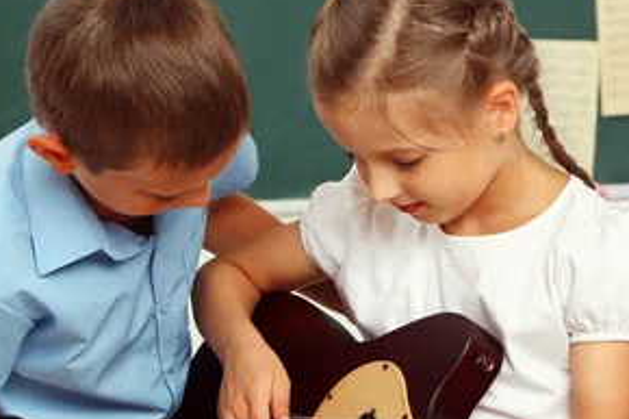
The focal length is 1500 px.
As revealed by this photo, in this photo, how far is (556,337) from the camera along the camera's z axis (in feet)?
4.86

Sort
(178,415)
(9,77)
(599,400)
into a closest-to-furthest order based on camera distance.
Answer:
(599,400) → (178,415) → (9,77)

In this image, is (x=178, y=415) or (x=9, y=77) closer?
(x=178, y=415)

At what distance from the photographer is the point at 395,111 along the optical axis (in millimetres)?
1460

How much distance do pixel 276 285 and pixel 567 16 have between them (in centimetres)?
113

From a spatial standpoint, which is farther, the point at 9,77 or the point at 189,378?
the point at 9,77

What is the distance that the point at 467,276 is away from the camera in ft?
5.09

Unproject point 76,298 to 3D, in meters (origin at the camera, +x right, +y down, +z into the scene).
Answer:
(-0.24, 0.09, 1.52)

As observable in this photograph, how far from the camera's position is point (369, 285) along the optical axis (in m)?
1.62

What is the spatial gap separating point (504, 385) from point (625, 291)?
6.4 inches

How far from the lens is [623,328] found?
143 centimetres

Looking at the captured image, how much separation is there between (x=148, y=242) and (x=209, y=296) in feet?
0.41

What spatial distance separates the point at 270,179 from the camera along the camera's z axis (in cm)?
278

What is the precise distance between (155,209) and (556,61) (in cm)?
131

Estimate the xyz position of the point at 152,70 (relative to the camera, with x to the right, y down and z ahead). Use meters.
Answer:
(-0.15, -0.13, 1.42)

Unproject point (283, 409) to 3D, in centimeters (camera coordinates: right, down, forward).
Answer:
(-3, 20, 153)

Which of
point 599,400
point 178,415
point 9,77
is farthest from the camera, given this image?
point 9,77

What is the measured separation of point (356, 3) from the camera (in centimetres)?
152

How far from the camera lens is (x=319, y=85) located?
1523 millimetres

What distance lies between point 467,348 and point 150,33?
1.39 ft

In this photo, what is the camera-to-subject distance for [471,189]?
1491mm

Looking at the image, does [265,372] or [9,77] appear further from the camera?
[9,77]

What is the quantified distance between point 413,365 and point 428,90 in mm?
270
